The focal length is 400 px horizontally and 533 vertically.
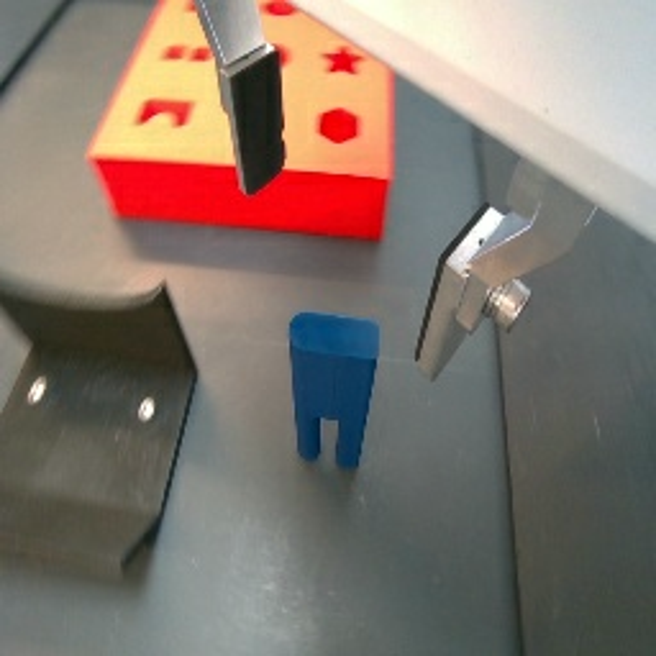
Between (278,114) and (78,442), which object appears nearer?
(278,114)

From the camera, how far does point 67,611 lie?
0.710 feet

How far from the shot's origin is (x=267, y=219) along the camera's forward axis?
1.074 ft

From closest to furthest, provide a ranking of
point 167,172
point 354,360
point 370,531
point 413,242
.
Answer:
point 354,360, point 370,531, point 167,172, point 413,242

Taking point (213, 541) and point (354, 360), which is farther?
point (213, 541)

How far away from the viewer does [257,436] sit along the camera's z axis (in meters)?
0.259

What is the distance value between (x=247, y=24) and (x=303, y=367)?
0.103 meters

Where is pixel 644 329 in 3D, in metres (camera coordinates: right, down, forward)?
(0.174, 0.001, 0.212)

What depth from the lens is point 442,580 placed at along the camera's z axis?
0.732ft

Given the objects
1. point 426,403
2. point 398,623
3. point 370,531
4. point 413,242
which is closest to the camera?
point 398,623

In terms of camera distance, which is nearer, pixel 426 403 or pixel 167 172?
pixel 426 403

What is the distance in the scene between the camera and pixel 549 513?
0.705 feet

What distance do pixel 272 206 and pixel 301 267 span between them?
0.141 ft

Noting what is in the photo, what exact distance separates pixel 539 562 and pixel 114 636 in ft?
0.750

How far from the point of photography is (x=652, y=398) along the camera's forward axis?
0.650ft

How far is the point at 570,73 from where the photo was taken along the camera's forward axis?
0.061m

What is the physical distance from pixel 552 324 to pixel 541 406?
0.140ft

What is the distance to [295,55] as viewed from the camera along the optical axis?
1.178 feet

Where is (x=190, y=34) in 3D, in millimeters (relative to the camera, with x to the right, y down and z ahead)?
(-122, -208, 375)

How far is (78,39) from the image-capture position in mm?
465

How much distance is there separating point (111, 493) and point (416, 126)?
1.153 ft

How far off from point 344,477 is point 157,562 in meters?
0.114

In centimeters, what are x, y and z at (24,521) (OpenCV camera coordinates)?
(-15.8, 7.8, 21.1)
